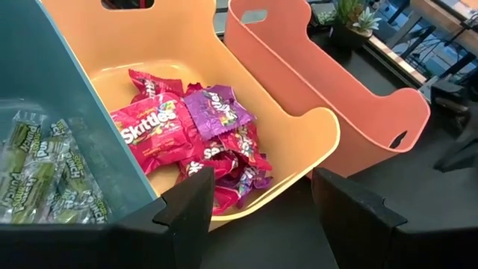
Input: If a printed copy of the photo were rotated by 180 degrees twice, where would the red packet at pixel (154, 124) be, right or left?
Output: Left
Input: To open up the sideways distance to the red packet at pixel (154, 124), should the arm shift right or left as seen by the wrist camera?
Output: Right
